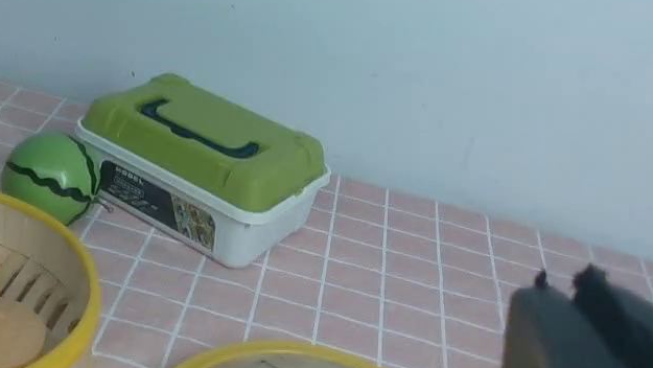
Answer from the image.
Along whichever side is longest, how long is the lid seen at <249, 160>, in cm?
18.3 centimeters
